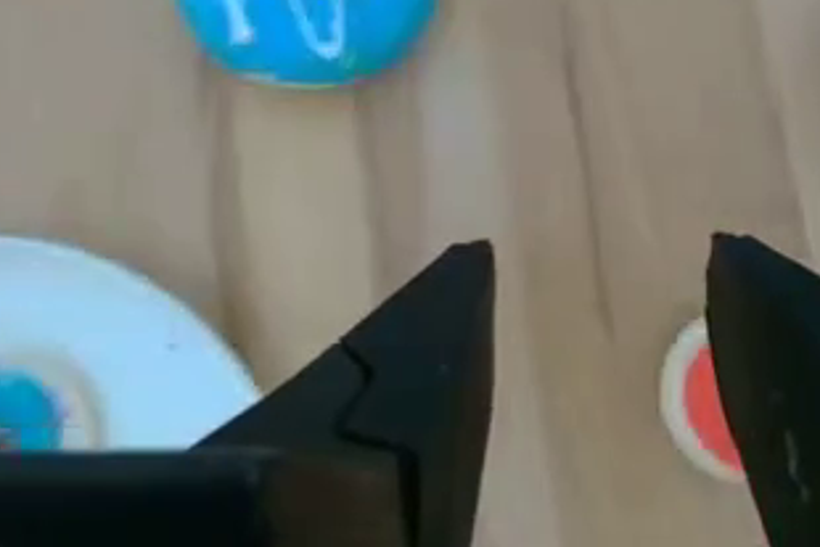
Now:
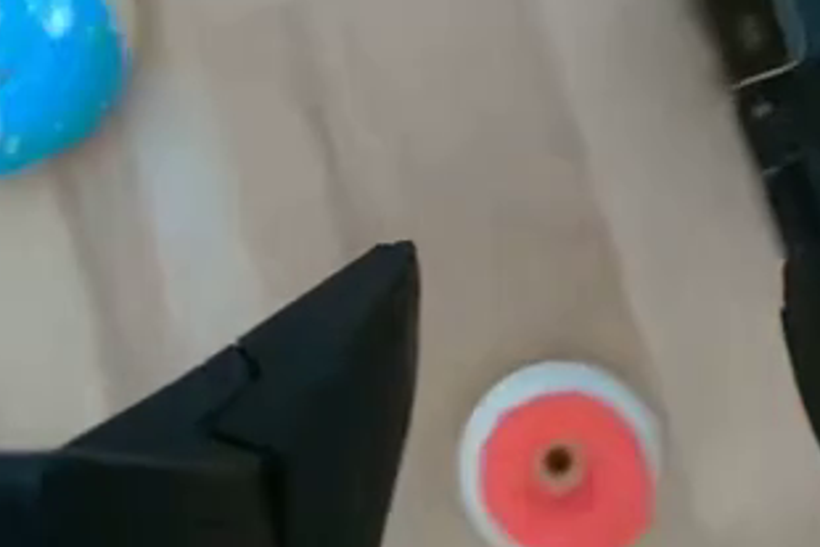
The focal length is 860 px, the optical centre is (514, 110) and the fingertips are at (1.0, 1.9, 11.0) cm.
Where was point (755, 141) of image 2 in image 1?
out of view
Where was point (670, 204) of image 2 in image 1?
out of view
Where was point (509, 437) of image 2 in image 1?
[703, 366]
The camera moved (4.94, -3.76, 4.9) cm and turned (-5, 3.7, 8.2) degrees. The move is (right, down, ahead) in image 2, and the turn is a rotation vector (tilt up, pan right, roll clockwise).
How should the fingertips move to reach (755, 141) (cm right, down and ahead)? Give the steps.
In image 1: out of view, so can't triangulate
Depth by eye ≈ 23.7 cm
Right of the camera = (x - centre x) * depth / focal length = (755 - 514) * 23.7 / 860 = 6.6 cm
Down from the camera = (y - centre y) * depth / focal length = (141 - 110) * 23.7 / 860 = 0.9 cm
From the fingertips = (right, down, depth) - fingertips = (6.6, 0.9, 23.7) - (1.0, 1.9, 11.0) = (5.6, -1.0, 12.7) cm
Between the fingers? no
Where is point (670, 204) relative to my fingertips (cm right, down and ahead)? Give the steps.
In image 1: out of view, so can't triangulate
Depth by eye ≈ 23.4 cm
Right of the camera = (x - centre x) * depth / focal length = (670 - 514) * 23.4 / 860 = 4.2 cm
Down from the camera = (y - centre y) * depth / focal length = (204 - 110) * 23.4 / 860 = 2.6 cm
From the fingertips = (right, down, depth) - fingertips = (4.2, 2.6, 23.4) - (1.0, 1.9, 11.0) = (3.2, 0.7, 12.4) cm
Between the fingers? no
